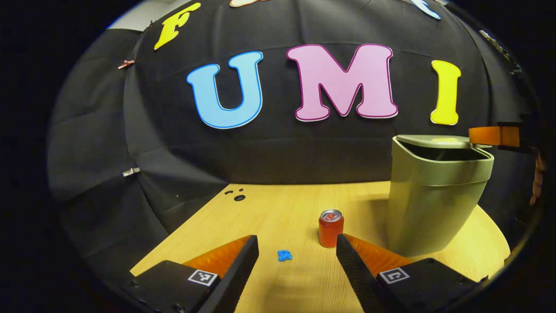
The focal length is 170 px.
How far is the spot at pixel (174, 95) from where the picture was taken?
65.7 cm
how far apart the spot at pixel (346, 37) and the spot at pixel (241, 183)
86.8 cm
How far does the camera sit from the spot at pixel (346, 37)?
41.0 cm
